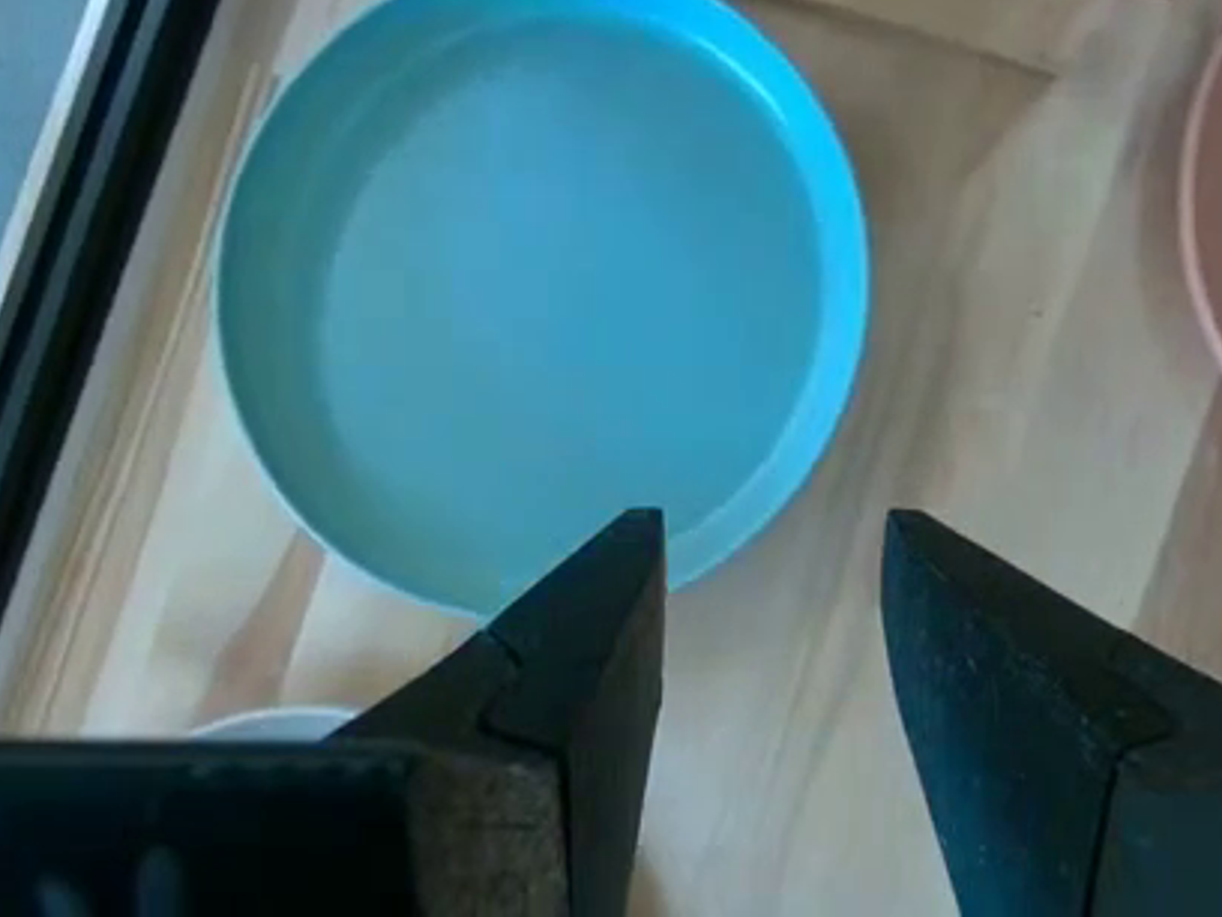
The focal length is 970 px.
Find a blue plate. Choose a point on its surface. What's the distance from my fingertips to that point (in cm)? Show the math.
Where the fingertips would meet: pixel (788, 556), depth ≈ 11.0 cm
Blue plate: pixel (540, 259), depth ≈ 28.7 cm
Forward = object depth - fingertip depth = 28.7 - 11.0 = 17.7 cm
Right of the fingertips ≈ -5.7 cm
Down from the fingertips ≈ -5.7 cm
Total distance = √(forward² + right² + down²) = √(17.7² + (-5.7)² + (-5.7)²) = 19.4 cm
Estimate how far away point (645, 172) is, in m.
0.284
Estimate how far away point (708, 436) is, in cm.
27.7
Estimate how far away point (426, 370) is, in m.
0.290
